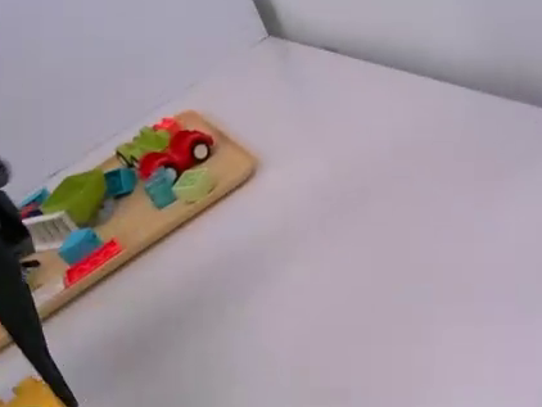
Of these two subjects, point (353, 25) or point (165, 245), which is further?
point (353, 25)

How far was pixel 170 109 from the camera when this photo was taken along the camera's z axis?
83.0 centimetres

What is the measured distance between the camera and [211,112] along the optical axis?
0.748 metres

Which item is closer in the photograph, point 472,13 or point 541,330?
point 541,330

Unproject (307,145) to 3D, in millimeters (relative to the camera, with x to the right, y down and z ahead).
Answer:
(40, -62, 555)

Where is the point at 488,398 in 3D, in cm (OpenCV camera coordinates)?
(11.8, 10.6, 25.9)

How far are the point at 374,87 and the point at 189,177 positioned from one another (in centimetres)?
23.7

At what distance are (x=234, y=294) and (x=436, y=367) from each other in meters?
0.183

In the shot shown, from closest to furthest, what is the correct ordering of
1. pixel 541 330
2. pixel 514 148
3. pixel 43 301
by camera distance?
pixel 541 330, pixel 514 148, pixel 43 301

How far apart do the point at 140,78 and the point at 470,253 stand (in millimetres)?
635

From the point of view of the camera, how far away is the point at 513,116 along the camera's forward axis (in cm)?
44.3

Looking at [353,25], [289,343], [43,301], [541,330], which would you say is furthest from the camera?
[353,25]

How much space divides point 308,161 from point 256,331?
215mm

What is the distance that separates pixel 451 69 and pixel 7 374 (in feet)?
1.776

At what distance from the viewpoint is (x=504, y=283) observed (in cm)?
31.3

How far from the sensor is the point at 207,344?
1.259ft

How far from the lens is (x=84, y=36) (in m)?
0.769

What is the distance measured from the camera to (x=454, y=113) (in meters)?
0.485

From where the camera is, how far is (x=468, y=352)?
0.286 metres

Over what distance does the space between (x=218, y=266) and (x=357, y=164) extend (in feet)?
0.536

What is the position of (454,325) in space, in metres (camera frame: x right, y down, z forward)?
(0.114, 0.076, 0.304)

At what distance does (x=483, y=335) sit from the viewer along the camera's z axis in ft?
0.951

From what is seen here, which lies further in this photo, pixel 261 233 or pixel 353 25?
pixel 353 25
